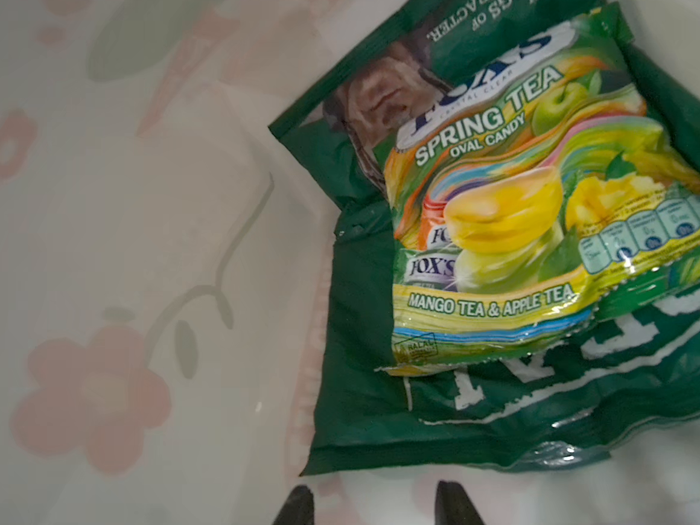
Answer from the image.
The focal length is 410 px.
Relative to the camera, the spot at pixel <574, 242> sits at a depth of 13 cm.
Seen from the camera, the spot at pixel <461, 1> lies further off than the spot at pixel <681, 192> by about 6 cm.
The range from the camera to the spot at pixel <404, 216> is 18 cm.
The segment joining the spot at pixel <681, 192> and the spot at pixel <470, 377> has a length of 9 cm.
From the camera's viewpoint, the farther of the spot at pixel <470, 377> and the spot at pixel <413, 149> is the spot at pixel <413, 149>.
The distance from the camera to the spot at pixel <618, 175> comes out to 13 cm.
